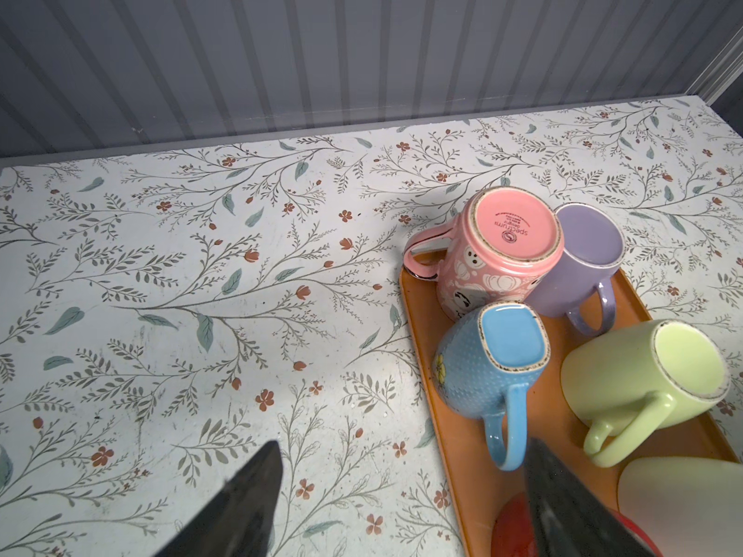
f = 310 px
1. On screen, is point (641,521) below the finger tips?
yes
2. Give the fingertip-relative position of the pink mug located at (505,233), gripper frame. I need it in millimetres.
right by 87 millimeters, up by 5 millimeters, forward by 179 millimeters
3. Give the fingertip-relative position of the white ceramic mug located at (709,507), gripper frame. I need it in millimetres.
right by 205 millimeters, down by 131 millimeters, forward by 57 millimeters
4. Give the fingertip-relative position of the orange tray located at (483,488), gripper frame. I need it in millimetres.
right by 72 millimeters, down by 182 millimeters, forward by 101 millimeters
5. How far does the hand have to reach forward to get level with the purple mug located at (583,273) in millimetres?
195 millimeters
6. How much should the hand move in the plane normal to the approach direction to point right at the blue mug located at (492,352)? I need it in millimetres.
right by 65 millimeters, down by 51 millimeters
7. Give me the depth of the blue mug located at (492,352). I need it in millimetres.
215 millimeters
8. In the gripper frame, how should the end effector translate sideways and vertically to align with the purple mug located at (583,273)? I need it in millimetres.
right by 169 millimeters, down by 37 millimeters
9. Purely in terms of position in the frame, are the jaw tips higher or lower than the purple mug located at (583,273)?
lower
